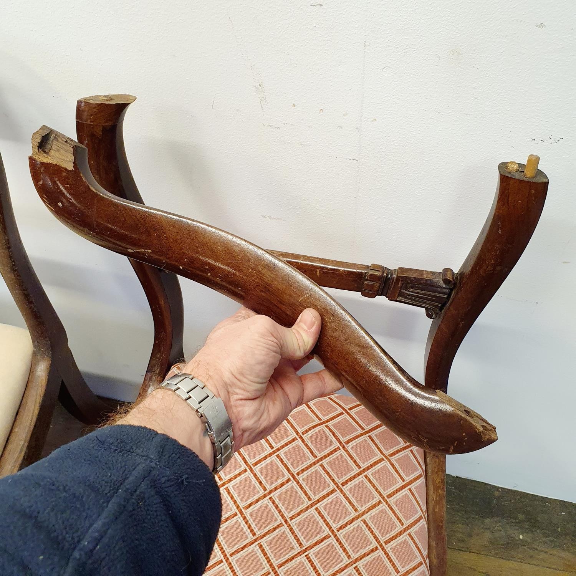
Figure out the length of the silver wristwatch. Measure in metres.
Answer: 0.068 metres
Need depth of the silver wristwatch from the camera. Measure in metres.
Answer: 0.443 metres
